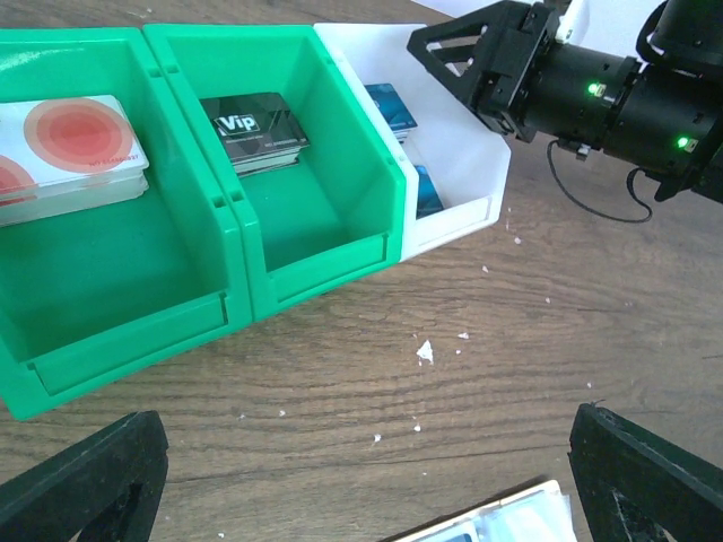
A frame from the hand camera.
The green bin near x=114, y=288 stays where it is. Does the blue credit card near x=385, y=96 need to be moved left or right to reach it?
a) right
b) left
b
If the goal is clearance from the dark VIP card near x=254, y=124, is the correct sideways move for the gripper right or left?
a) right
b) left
a
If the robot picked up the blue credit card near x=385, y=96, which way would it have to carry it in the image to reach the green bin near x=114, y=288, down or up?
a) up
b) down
b
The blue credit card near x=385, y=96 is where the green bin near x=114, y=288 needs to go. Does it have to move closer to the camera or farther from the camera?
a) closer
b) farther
b
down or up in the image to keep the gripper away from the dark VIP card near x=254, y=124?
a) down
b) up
a
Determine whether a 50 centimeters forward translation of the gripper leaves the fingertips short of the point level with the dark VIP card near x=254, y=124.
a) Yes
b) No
b
